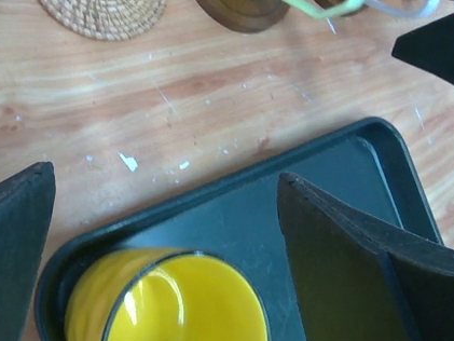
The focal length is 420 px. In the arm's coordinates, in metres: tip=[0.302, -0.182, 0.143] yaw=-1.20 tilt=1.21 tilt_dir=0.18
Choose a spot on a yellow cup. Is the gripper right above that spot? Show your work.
Yellow cup: pixel (157, 314)
Where the gripper would land: (75, 206)
Error right in the image ≈ 0.056 m
Error up in the image ≈ -0.064 m
Image right, in the arm's axes = (cos(yaw), sin(yaw)) = (cos(-1.20), sin(-1.20)) = (0.362, -0.932)
Image up, in the arm's axes = (-sin(yaw), cos(yaw)) = (0.932, 0.362)
Move = error right × image right + error up × image up = 0.056 × (0.362, -0.932) + (-0.064) × (0.932, 0.362) = (-0.039, -0.075) m
Goal = tip + move = (0.302, -0.182) + (-0.039, -0.075) = (0.263, -0.257) m
Distance to move = √((-0.039)² + (-0.075)²) = 0.085 m
Lined up (within 0.02 m)? 0.085 ≥ 0.02, so no
